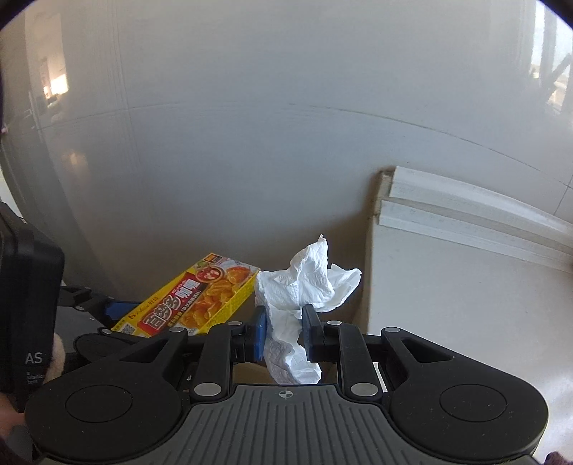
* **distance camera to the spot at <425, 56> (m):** 0.178
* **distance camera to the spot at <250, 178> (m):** 0.318
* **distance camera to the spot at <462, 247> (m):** 0.240
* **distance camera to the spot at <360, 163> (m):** 0.273
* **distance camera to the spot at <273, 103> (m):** 0.250
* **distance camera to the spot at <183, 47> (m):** 0.217
